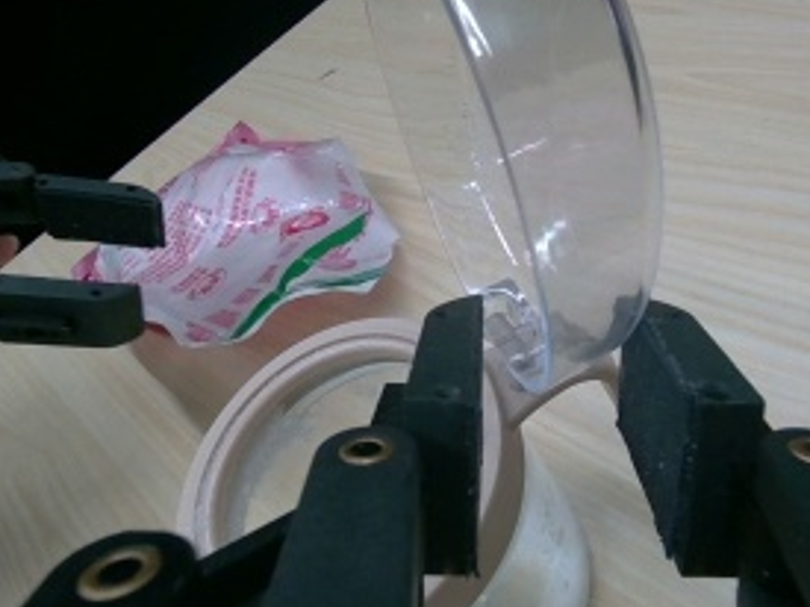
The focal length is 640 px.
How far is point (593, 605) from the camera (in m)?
0.194
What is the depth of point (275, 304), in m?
0.242
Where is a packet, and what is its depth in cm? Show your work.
Location: (278, 228)
Edges: (163, 325), (352, 164)
Span in the image = sqrt((352 - 163)^2 + (325 - 164)^2) = 248 px
Physical span ≈ 11.1 cm
Depth = focal length * physical span / span in the image = 640 * 11.1 / 248 = 28.6 cm
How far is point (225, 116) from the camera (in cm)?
49.2
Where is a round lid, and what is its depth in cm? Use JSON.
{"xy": [513, 66], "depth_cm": 6.2}
